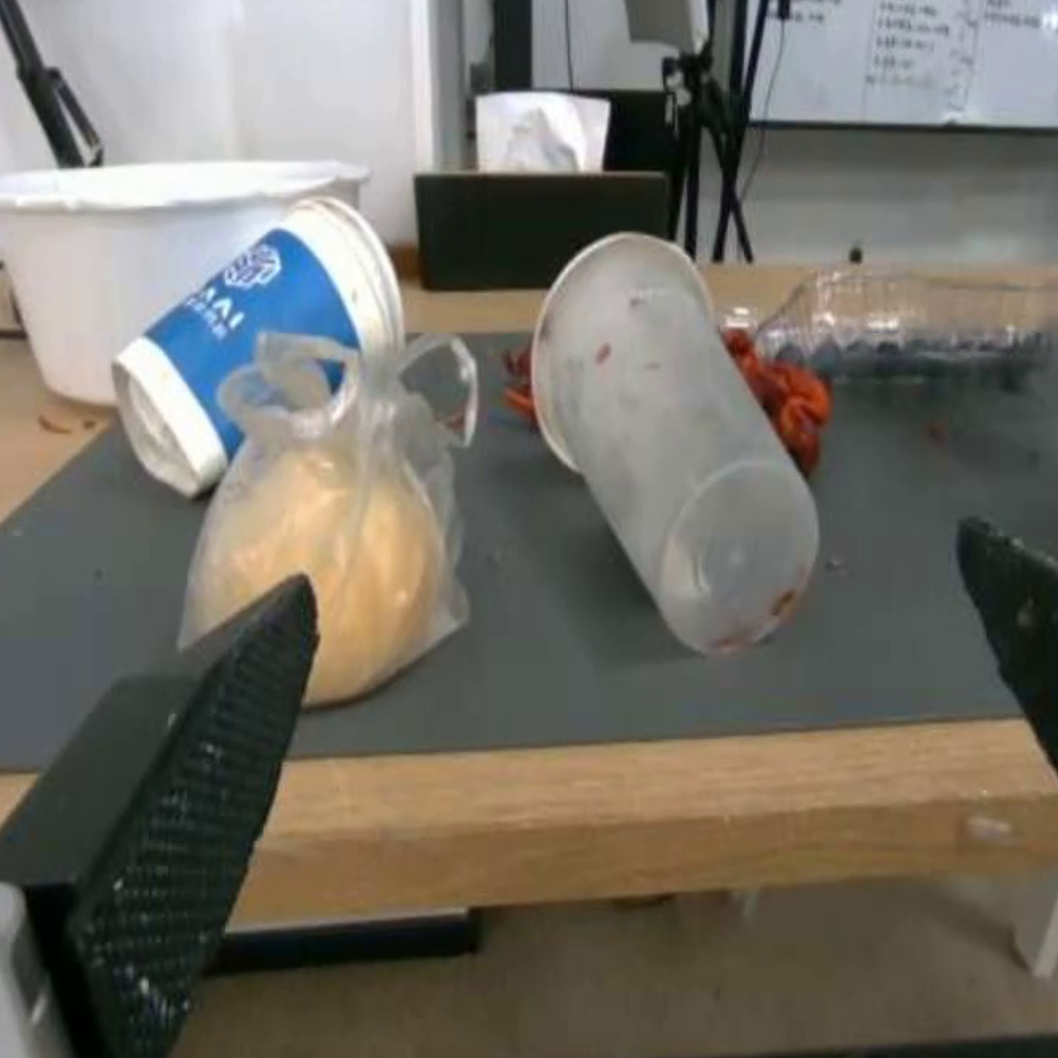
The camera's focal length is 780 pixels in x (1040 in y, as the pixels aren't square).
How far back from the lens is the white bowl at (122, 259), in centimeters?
39.7cm

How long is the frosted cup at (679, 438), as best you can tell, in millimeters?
149mm

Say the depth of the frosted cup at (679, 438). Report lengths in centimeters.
25.4cm

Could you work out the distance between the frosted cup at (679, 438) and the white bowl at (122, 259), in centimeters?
31.1cm

